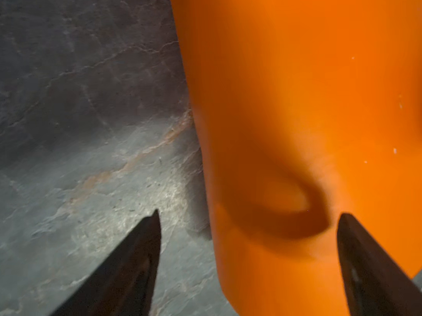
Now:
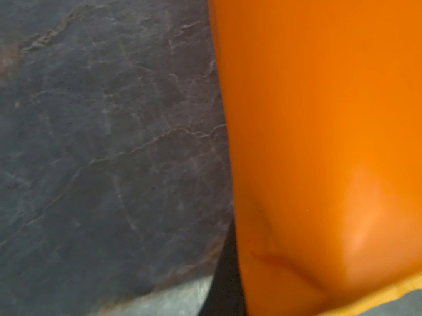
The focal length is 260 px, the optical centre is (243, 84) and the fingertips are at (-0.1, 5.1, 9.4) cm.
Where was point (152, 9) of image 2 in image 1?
out of view
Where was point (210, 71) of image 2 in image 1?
[155, 0]
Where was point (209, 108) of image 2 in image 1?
[157, 30]
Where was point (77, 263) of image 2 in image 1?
[61, 152]
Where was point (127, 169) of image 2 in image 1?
[93, 79]
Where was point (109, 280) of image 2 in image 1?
[90, 161]
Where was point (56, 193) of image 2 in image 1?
[33, 100]
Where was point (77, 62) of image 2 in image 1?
out of view
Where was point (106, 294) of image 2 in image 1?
[88, 171]
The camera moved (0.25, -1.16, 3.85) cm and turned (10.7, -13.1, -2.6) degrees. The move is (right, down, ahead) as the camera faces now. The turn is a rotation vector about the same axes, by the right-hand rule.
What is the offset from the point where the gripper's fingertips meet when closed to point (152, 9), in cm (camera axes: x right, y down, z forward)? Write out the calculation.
In image 1: out of view, so can't triangulate
Estimated depth: about 11.4 cm
Right of the camera: about -4.0 cm
Down from the camera: about -3.1 cm
From the fingertips = (right, down, depth) - fingertips = (-4.0, -3.1, 11.4) - (-0.1, 5.1, 9.4) = (-3.9, -8.2, 2.0) cm
Between the fingers? no
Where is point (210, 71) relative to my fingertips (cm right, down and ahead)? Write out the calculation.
In image 1: (155, 0)
Lens distortion: small, but non-square pixels can throw off triangulation
Estimated depth: about 11.8 cm
Right of the camera = (x - centre x) * depth / focal length = (210 - 243) * 11.8 / 260 = -1.5 cm
Down from the camera = (y - centre y) * depth / focal length = (71 - 84) * 11.8 / 260 = -0.6 cm
From the fingertips = (right, down, depth) - fingertips = (-1.5, -0.6, 11.8) - (-0.1, 5.1, 9.4) = (-1.4, -5.7, 2.4) cm
Between the fingers? no
